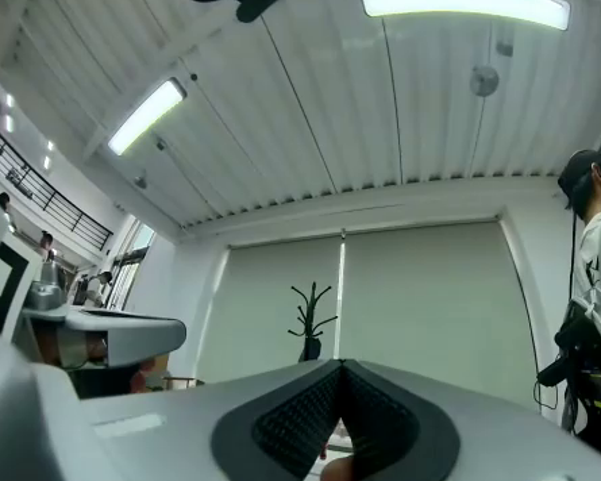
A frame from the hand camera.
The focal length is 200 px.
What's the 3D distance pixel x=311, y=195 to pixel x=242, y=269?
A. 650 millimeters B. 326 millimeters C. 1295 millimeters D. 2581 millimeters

C

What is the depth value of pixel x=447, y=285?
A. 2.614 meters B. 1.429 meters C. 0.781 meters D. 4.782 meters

B

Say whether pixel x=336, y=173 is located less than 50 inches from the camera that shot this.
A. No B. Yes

A

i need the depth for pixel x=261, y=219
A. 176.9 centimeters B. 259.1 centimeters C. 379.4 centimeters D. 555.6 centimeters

B

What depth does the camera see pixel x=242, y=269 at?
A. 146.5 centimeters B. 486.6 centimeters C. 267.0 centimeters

C

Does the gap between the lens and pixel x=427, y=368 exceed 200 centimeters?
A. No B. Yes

A

